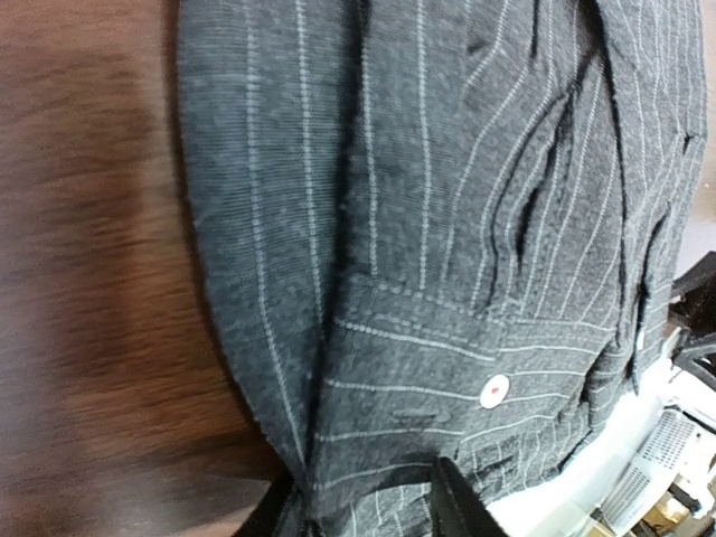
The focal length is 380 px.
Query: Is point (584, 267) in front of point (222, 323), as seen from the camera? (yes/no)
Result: No.
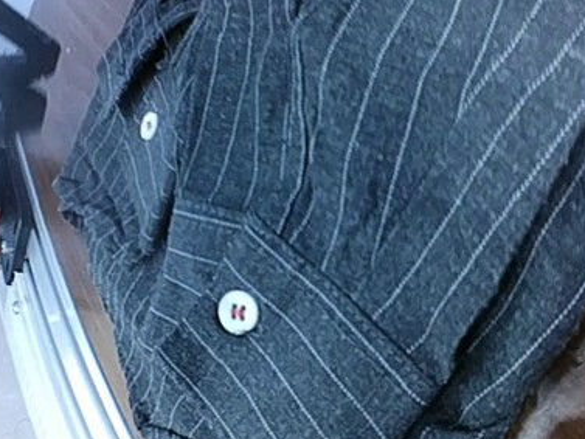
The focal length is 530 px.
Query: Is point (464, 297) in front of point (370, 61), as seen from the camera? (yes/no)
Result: Yes.
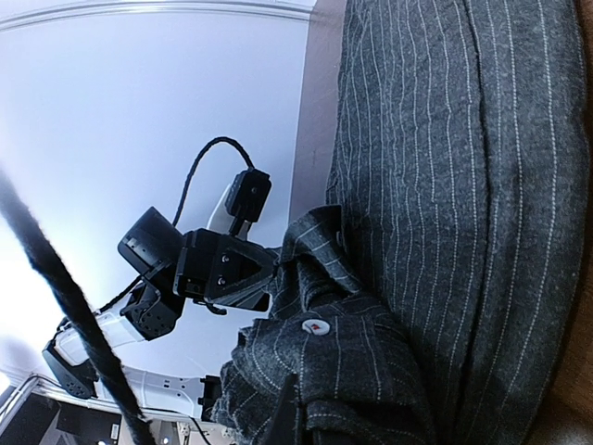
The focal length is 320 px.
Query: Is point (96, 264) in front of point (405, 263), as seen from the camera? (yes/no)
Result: No.
